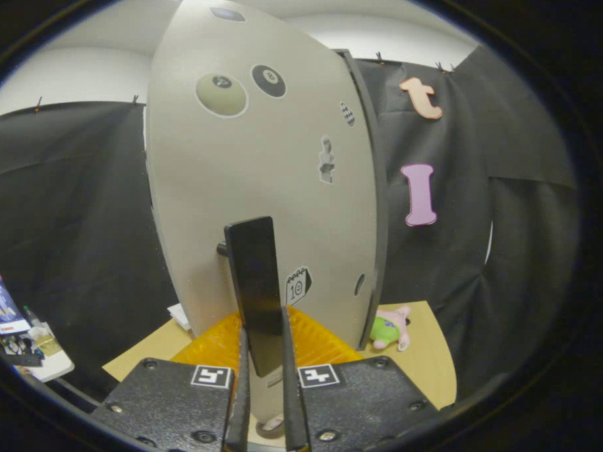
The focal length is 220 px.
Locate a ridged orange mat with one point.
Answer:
(315, 341)

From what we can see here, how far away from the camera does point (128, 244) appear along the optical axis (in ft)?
2.528

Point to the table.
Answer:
(143, 354)

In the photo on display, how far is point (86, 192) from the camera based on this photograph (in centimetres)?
58.2

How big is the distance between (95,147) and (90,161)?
3.14 inches

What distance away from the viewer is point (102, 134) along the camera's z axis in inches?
23.45

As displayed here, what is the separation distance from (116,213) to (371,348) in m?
1.233

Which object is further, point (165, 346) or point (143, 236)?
point (143, 236)

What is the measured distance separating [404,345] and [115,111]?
1.714 meters

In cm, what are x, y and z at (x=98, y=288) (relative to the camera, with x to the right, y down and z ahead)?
(-92.7, 34.1, 62.8)

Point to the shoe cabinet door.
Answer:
[256, 183]

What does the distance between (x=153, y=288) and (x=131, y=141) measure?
884mm

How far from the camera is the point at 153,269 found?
870mm

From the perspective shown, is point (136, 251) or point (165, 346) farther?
point (136, 251)

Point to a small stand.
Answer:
(51, 365)

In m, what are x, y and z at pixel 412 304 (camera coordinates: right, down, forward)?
(0.548, 0.409, 0.868)

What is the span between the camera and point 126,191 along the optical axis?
0.762 meters

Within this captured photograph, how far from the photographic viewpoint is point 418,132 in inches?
32.10

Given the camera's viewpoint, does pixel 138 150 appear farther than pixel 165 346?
Yes

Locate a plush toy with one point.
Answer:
[391, 329]

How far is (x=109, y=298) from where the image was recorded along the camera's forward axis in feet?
2.198

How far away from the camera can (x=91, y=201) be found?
24.16 inches
